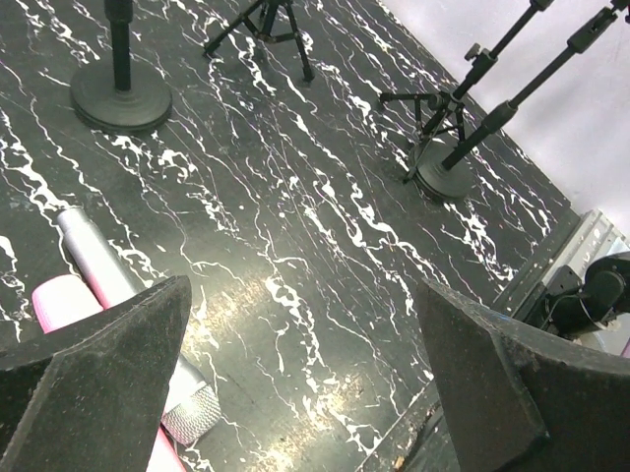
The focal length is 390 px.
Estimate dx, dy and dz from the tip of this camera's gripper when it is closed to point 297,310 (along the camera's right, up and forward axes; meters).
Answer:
(-0.009, -0.059, 0.268)

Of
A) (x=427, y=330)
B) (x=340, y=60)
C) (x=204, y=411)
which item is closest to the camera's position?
(x=427, y=330)

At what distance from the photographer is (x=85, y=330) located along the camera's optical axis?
0.088m

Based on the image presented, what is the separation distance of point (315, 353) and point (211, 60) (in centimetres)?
41.7

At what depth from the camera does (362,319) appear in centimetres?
44.1

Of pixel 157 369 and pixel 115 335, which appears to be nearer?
pixel 115 335

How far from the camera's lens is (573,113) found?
65.5cm

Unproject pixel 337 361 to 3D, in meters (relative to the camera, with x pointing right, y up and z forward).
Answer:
(0.031, -0.129, 0.408)

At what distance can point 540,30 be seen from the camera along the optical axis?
0.637 meters

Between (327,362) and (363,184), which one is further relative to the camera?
(363,184)

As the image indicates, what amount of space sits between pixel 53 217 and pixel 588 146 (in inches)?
31.66

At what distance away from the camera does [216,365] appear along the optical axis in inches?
14.31

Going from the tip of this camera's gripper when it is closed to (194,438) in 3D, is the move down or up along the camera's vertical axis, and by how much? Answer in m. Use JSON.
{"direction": "down", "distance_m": 0.137}

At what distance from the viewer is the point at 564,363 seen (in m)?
0.069

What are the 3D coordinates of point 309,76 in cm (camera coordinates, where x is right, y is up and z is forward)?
(0.3, 24.7, 58.2)

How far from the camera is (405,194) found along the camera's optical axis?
21.80 inches

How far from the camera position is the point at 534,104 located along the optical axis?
2.262ft

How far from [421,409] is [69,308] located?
14.25 inches

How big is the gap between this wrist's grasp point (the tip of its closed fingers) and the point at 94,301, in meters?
0.251

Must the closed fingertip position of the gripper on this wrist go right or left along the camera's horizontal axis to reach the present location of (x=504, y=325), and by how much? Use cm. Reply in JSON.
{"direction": "right", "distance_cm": 5.1}

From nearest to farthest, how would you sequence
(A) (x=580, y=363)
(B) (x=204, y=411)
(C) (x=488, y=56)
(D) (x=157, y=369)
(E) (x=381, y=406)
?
(A) (x=580, y=363) → (D) (x=157, y=369) → (B) (x=204, y=411) → (E) (x=381, y=406) → (C) (x=488, y=56)

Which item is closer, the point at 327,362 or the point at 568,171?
the point at 327,362

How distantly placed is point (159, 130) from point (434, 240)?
383 mm

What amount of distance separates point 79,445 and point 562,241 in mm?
745

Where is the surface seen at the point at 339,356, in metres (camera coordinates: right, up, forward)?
(0.033, -0.125, 0.411)

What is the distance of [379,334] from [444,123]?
368 millimetres

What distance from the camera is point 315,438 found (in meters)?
0.366
